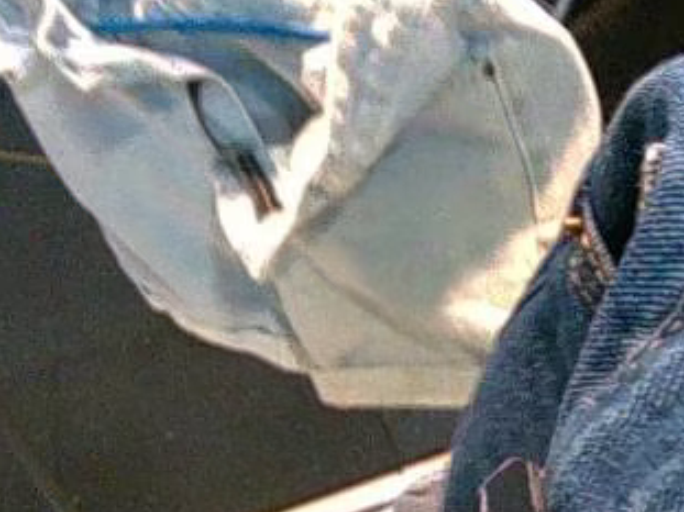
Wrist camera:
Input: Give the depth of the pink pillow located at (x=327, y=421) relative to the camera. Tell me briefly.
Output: I can't find the pink pillow in this picture.
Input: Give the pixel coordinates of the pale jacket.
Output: (x=333, y=150)
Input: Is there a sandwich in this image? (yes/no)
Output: No
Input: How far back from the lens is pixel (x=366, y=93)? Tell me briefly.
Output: 386 mm.
